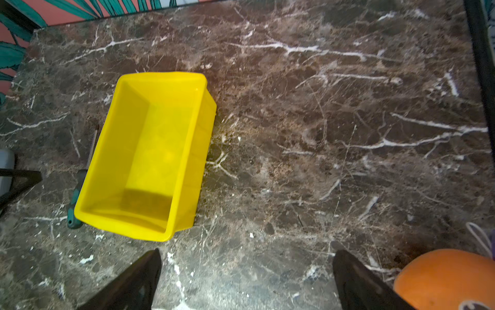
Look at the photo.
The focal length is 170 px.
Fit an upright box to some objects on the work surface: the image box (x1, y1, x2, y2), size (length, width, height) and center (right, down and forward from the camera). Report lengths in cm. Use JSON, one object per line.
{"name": "yellow plastic bin", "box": [75, 72, 216, 241], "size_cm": [24.0, 17.0, 8.0], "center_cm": [-15.6, -0.4, 30.3]}

